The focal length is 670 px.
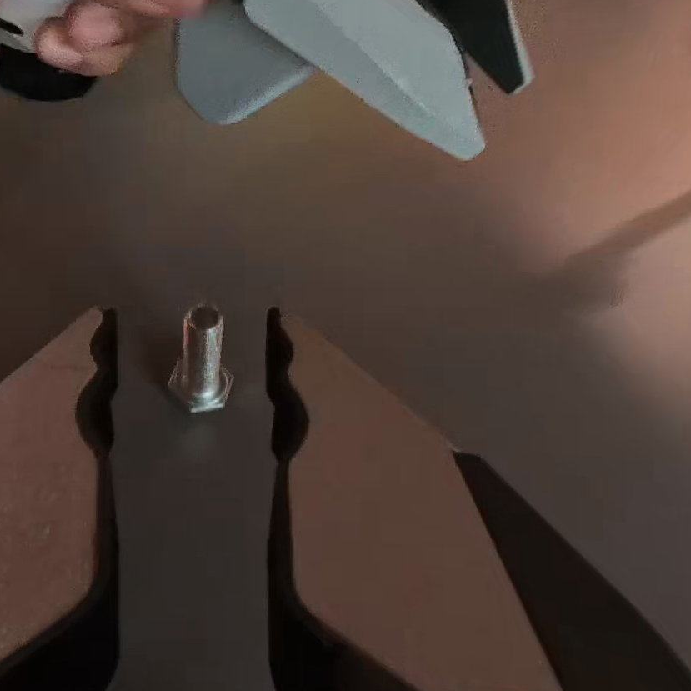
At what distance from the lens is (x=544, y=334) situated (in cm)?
22.5

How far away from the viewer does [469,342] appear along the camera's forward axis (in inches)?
8.57

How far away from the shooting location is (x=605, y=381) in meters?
0.220

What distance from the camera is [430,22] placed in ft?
0.505

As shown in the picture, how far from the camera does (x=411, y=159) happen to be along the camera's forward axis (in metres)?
0.256

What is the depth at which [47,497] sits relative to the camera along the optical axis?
0.259ft

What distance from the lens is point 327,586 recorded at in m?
0.075
